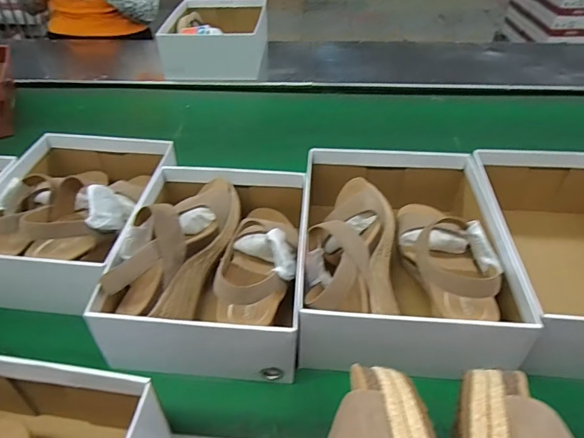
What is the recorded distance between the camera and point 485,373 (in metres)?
0.276

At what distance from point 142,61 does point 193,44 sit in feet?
1.703

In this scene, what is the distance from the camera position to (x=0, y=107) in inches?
33.24

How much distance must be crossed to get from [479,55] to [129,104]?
0.946 metres

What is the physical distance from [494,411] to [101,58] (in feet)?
4.917

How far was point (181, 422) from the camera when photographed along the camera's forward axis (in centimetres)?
44.7

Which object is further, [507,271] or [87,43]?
[87,43]

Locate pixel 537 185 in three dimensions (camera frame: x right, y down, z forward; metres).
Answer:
(0.382, -0.052, 0.680)

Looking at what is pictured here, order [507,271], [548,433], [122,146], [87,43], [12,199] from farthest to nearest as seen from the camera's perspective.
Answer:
[87,43] → [122,146] → [12,199] → [507,271] → [548,433]

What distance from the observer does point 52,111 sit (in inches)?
38.55

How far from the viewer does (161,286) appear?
18.71 inches

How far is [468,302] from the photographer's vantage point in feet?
1.567

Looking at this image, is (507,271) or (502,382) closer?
(502,382)

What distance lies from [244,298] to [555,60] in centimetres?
116.6

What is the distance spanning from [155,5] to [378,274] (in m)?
1.253

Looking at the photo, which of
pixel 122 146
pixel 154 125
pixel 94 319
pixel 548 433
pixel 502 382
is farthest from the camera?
pixel 154 125

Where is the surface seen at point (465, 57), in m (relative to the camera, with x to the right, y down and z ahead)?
(0.478, -0.446, 1.196)

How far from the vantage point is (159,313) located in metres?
0.469

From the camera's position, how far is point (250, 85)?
3.499ft

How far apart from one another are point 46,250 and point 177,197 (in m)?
0.193

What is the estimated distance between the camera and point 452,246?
577mm

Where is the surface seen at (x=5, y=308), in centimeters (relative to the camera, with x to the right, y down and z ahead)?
(-40.7, 12.7, 60.0)

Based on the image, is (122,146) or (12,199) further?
(122,146)
